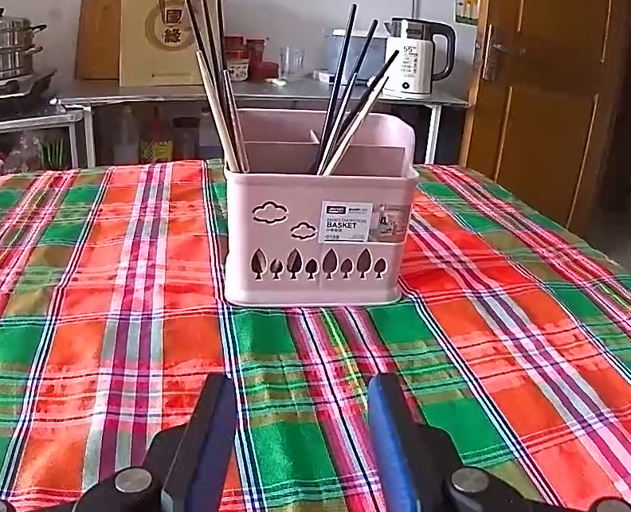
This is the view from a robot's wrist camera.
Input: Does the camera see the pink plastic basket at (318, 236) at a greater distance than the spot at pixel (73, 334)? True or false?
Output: true
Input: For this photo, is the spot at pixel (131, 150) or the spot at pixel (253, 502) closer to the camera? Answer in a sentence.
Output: Checking the spot at pixel (131, 150) against the spot at pixel (253, 502), the one with less depth is the spot at pixel (253, 502).
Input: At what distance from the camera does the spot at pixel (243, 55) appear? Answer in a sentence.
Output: The camera's distance to the spot at pixel (243, 55) comes out to 152.9 cm.
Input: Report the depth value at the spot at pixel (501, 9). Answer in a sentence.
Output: The estimated depth of the spot at pixel (501, 9) from the camera is 130.3 cm.
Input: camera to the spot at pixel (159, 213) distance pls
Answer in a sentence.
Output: Judging by eye, the spot at pixel (159, 213) is 53.5 cm from the camera.
